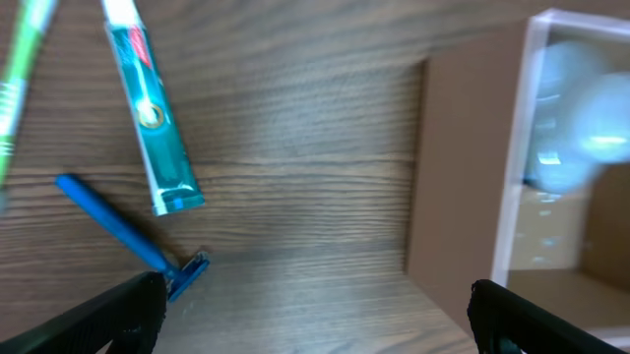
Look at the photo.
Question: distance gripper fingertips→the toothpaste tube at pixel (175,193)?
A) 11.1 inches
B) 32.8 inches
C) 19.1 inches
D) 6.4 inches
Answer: D

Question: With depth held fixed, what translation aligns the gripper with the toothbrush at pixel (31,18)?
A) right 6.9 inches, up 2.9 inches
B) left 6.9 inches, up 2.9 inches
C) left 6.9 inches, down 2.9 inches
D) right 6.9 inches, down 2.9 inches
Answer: B

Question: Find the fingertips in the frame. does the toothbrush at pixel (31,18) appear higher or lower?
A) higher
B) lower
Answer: A

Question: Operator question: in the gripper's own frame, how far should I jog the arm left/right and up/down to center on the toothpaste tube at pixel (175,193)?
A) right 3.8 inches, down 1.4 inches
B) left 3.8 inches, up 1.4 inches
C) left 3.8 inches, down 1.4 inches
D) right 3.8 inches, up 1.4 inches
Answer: C

